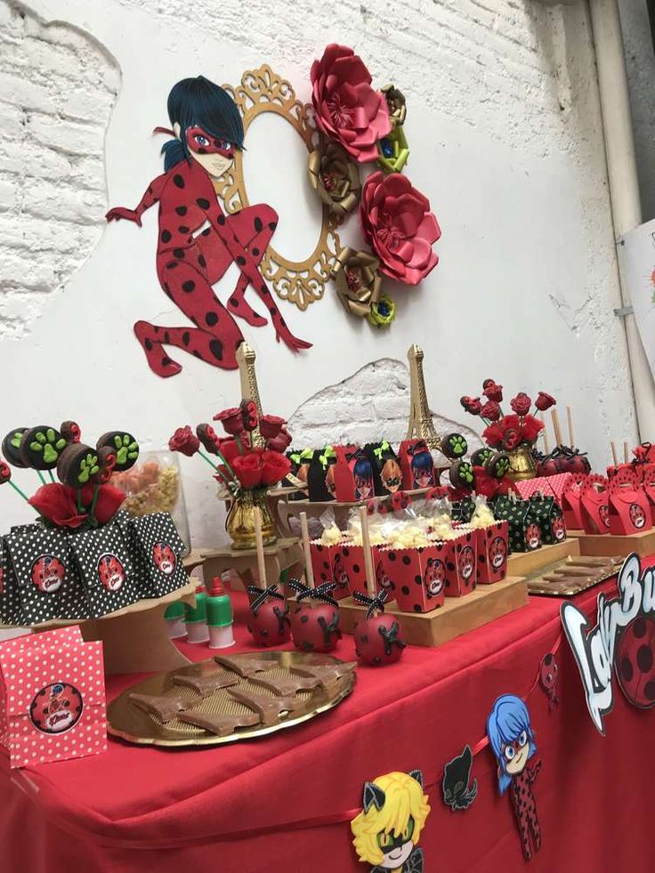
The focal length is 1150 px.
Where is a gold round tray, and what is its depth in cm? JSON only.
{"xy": [224, 699], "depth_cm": 151.5}
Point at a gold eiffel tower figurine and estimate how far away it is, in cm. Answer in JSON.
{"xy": [249, 383], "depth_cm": 220.2}
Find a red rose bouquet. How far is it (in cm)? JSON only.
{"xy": [240, 448], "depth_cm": 207.1}
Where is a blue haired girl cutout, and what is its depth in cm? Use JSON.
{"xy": [515, 765], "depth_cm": 168.3}
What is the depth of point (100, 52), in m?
2.298
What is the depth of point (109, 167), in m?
2.283
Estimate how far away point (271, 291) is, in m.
2.580
